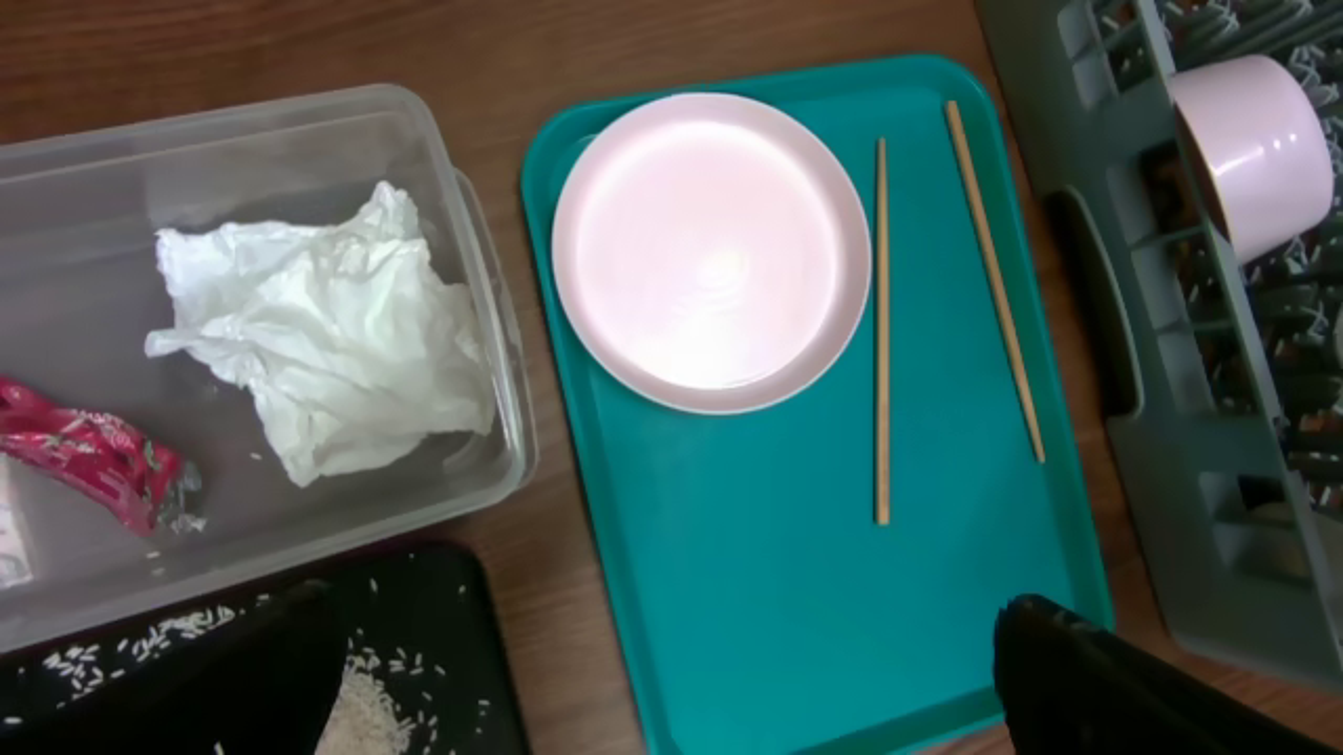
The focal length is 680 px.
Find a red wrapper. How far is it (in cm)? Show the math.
Location: (87, 454)
Endpoints: (74, 487), (117, 417)
Size in the image = √((117 - 74)² + (487 - 417)²) = 82 px
Actual size ≈ 3.8 cm
Depth = focal length × actual size / size in the image = 680 × 3.8 / 82 = 31.5 cm
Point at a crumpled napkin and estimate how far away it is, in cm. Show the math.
Location: (326, 344)
Endpoints: (285, 223), (345, 473)
Size in the image = √((345 - 285)² + (473 - 223)²) = 257 px
Actual size ≈ 13.4 cm
Depth = focal length × actual size / size in the image = 680 × 13.4 / 257 = 35.5 cm
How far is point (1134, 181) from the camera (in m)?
0.396
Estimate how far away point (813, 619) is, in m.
0.409
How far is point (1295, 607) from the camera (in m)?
0.362
